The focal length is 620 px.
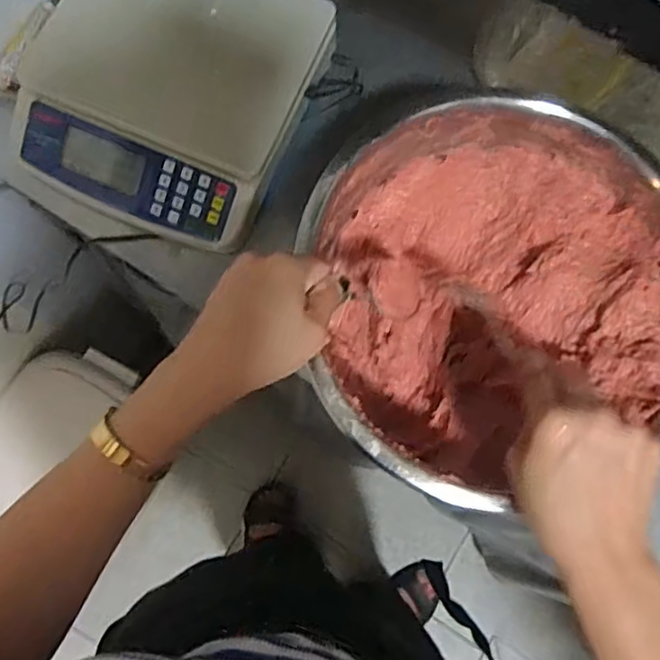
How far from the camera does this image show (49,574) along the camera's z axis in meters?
0.318

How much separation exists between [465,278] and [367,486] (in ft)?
2.819

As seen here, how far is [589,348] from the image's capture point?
455mm

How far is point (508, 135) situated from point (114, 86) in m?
0.321

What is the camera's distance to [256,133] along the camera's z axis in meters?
0.499

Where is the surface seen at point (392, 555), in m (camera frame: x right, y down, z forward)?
(0.123, 0.447, 1.248)

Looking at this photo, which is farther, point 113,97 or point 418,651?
point 418,651

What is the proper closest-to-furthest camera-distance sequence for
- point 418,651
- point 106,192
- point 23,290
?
point 106,192
point 23,290
point 418,651

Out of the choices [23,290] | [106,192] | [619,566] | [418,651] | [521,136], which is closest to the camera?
[619,566]

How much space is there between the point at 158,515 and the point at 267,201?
87.9cm

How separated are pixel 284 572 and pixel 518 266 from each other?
37.19 inches

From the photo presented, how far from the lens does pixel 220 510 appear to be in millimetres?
1250

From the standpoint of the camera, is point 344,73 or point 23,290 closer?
point 344,73

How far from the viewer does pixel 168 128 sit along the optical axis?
50.7 centimetres

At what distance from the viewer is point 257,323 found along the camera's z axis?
13.40 inches

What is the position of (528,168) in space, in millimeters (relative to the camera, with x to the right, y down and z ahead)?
(158, -129, 488)

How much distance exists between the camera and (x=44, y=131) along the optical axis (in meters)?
0.514

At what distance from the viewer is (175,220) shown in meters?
0.514

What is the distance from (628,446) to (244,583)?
105.7cm

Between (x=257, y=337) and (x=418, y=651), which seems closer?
(x=257, y=337)

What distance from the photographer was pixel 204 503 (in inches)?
49.16

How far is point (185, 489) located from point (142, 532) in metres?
0.112

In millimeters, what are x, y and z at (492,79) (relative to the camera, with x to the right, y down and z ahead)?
(141, -219, 532)
